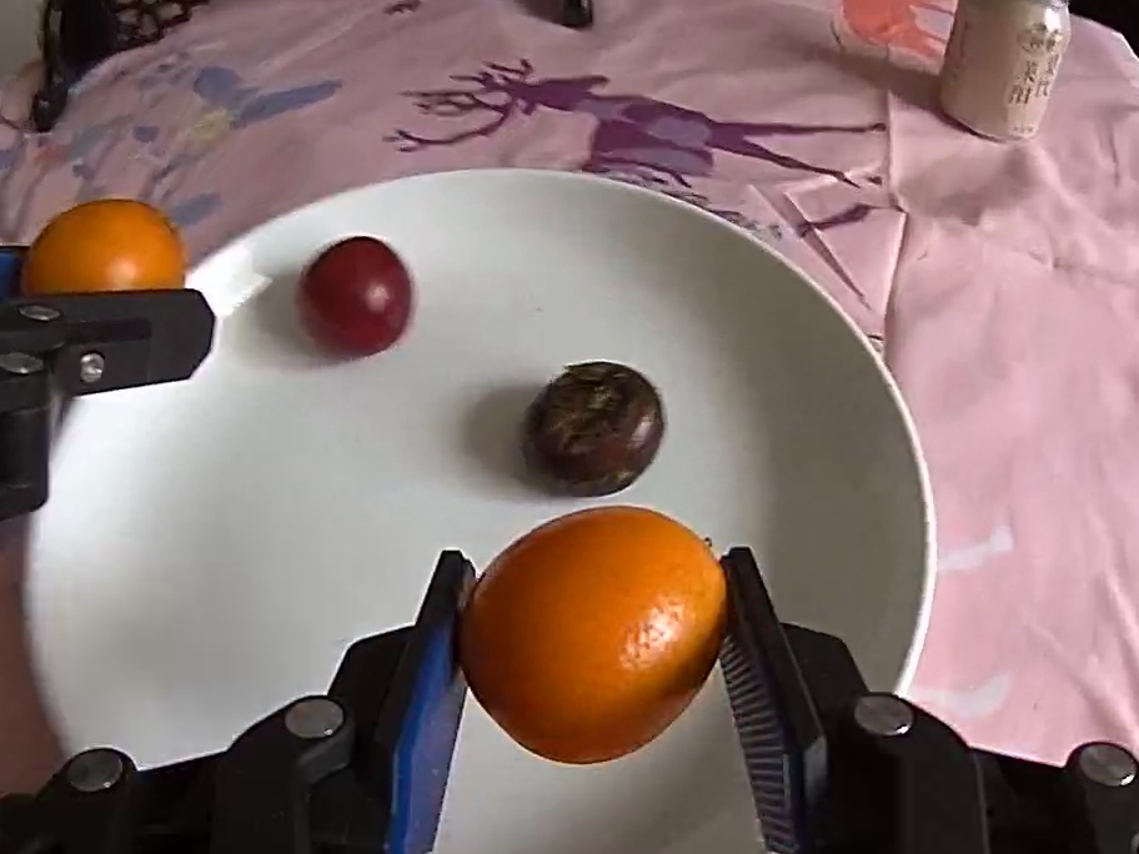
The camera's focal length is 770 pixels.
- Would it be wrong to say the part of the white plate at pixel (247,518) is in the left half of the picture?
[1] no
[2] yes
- 1
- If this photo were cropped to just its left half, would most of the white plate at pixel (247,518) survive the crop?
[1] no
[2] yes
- 2
